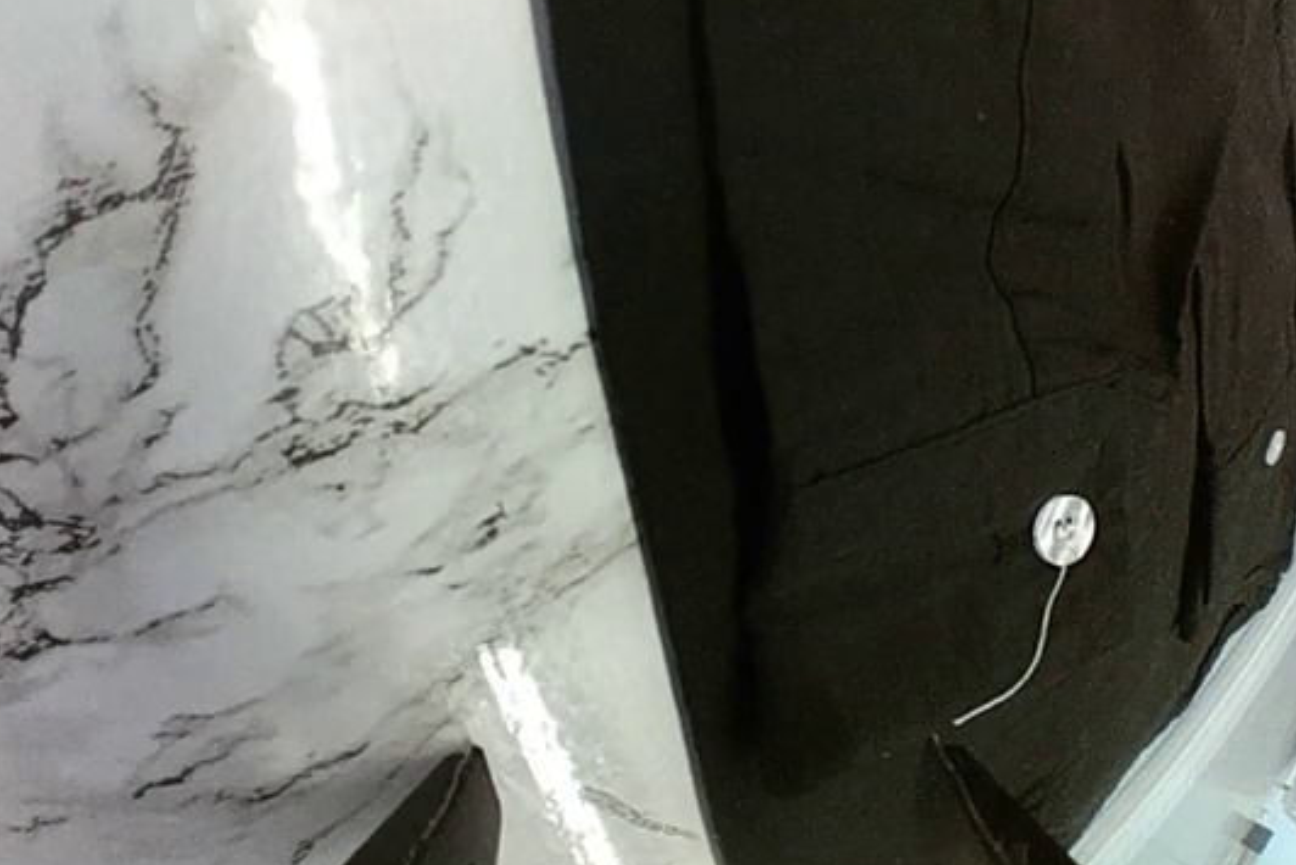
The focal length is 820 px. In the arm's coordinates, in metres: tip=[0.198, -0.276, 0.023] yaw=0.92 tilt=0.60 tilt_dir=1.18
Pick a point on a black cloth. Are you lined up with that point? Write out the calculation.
Black cloth: pixel (943, 64)
Where the gripper would land if lowered straight down: (635, 722)
Gap right in the picture: about 0.050 m
Gap up in the picture: about 0.087 m
Picture right, in the arm's axes = (cos(yaw), sin(yaw)) = (cos(0.92), sin(0.92)) = (0.606, 0.796)
Picture up, in the arm's axes = (-sin(yaw), cos(yaw)) = (-0.796, 0.606)
Move = gap right * picture right + gap up * picture up = 0.050 * (0.606, 0.796) + 0.087 * (-0.796, 0.606) = (-0.039, 0.093) m
New position = tip + move = (0.198, -0.276) + (-0.039, 0.093) = (0.159, -0.183) m
Length of the move = sqrt((-0.039)^2 + 0.093^2) = 0.101 m
Lined up (within 0.02 m)? 0.101 >= 0.02, so no
